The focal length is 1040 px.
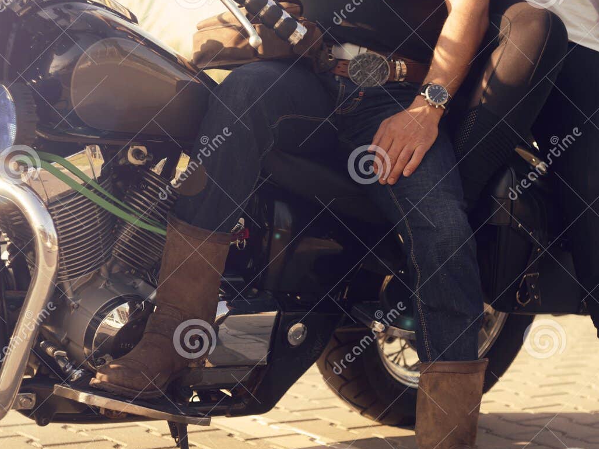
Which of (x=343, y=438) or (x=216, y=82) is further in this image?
(x=343, y=438)

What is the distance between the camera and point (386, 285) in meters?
3.21

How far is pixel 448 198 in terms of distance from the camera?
110 inches

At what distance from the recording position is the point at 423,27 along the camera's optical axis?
3.05 m

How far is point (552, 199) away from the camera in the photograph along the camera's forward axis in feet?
10.7

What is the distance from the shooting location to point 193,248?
269 cm

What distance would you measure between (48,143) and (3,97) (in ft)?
0.56

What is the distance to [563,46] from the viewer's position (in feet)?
9.71

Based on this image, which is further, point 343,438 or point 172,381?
point 343,438

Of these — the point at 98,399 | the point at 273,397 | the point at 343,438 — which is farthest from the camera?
the point at 343,438

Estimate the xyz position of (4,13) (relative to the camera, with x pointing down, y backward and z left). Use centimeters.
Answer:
(-54, -266, 75)

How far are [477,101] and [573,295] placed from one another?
807mm

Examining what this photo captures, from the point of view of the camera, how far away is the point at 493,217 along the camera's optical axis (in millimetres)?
2989

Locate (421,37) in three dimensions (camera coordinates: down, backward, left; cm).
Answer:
(-54, -305, -36)

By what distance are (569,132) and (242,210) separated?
1.08 metres

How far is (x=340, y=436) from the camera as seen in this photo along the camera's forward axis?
376 cm

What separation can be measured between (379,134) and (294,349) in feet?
2.25

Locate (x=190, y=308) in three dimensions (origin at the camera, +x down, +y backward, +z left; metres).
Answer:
(0.22, -2.71, 0.29)

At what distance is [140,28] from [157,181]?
0.41 meters

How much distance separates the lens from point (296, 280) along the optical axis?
3.00 meters

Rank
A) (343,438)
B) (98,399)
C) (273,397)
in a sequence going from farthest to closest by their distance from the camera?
(343,438)
(273,397)
(98,399)

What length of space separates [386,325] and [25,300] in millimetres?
1127
